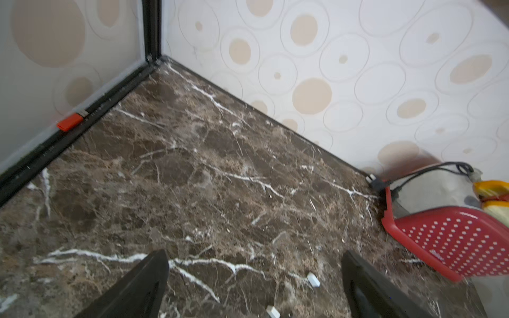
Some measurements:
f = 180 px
<question>distance from fingertips to the small white cap at column 315, row 283? In millimeters, please. Digits only.</question>
<answer>314</answer>
